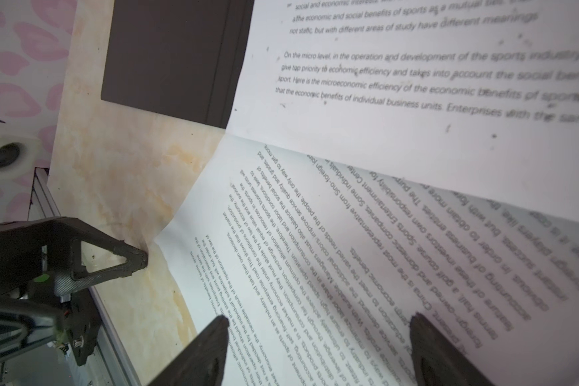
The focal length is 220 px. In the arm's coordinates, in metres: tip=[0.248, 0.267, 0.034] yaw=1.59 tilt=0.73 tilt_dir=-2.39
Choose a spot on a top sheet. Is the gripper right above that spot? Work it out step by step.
Top sheet: at (480, 97)
Where the gripper would land: (340, 306)
Error right in the picture ≈ 0.063 m
Error up in the picture ≈ 0.087 m
Picture right, in the arm's axes = (cos(yaw), sin(yaw)) = (cos(1.59), sin(1.59)) = (-0.019, 1.000)
Picture up, in the arm's axes = (-sin(yaw), cos(yaw)) = (-1.000, -0.019)
Move = error right * picture right + error up * picture up = 0.063 * (-0.019, 1.000) + 0.087 * (-1.000, -0.019) = (-0.088, 0.061) m
Goal = tip + move = (0.248, 0.267) + (-0.088, 0.061) = (0.160, 0.328) m
Length of the move = sqrt((-0.088)^2 + 0.061^2) = 0.107 m
Lined up (within 0.02 m)? 0.107 >= 0.02, so no
